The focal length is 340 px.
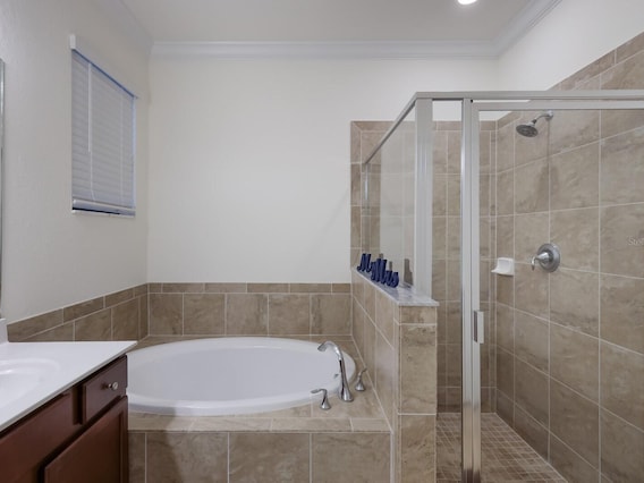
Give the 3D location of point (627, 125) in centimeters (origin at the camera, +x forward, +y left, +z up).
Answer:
(138, -118, 45)

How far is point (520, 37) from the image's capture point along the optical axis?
223 centimetres

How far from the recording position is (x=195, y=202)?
2.40 metres

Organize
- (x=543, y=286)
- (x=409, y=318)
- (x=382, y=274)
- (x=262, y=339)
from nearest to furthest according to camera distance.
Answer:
(x=409, y=318)
(x=543, y=286)
(x=382, y=274)
(x=262, y=339)

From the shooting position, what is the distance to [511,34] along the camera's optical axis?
2.26 m

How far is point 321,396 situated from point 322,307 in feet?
3.11

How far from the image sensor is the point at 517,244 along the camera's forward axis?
1.41 m

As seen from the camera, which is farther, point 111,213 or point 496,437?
point 111,213

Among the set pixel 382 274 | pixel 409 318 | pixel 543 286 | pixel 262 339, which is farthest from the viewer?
pixel 262 339

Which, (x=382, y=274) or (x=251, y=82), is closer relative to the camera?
(x=382, y=274)

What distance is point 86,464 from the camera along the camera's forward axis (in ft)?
3.22

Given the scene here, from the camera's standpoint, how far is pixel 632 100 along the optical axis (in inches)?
54.2

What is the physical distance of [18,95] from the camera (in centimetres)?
130

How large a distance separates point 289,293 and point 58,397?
1623 mm

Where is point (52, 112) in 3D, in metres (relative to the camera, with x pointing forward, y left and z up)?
(1.48, 1.19, 0.57)

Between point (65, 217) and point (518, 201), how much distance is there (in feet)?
6.49

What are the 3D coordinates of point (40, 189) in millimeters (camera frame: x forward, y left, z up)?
(1407, 1193, 218)

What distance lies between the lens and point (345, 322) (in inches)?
97.0

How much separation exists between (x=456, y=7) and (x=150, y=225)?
2.38 metres

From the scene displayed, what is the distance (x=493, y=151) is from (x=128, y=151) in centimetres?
206

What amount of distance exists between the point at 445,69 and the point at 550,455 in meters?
2.33

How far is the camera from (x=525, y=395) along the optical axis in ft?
4.73

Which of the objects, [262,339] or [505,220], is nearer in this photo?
[505,220]
